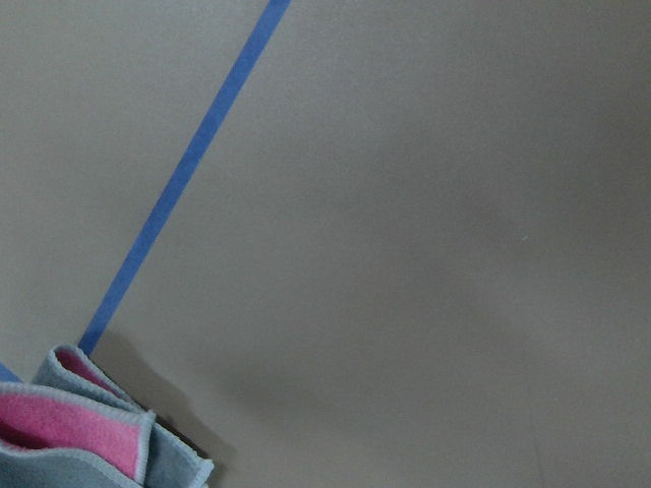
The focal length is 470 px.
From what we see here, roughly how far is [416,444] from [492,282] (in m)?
0.093

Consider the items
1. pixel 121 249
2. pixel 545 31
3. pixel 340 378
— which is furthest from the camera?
pixel 121 249

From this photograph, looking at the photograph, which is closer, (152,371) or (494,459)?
(494,459)

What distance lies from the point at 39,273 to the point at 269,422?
16.6cm

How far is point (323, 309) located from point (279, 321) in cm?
2.6

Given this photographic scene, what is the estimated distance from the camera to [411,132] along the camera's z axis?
230mm

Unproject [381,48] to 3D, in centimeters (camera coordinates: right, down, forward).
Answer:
(2.8, -9.5, 23.0)

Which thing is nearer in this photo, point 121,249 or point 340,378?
point 340,378

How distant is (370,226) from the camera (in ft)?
0.781

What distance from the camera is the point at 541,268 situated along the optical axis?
0.728 feet

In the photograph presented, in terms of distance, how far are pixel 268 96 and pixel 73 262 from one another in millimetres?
152

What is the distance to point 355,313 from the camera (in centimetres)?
24.3

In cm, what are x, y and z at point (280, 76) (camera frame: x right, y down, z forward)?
(-2.4, -8.6, 24.3)

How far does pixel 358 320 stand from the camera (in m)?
0.243

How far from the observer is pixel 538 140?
21.8cm

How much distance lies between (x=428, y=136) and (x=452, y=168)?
0.75 inches

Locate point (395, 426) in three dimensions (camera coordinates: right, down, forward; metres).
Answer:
(0.036, 0.095, 0.243)

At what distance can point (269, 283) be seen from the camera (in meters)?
0.252

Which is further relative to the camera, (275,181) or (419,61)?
(275,181)

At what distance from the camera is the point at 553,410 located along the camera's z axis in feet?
0.739

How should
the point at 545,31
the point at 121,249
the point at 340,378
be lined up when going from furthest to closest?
the point at 121,249, the point at 340,378, the point at 545,31

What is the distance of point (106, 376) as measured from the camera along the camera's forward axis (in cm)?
27.6

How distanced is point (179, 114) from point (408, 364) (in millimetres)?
181
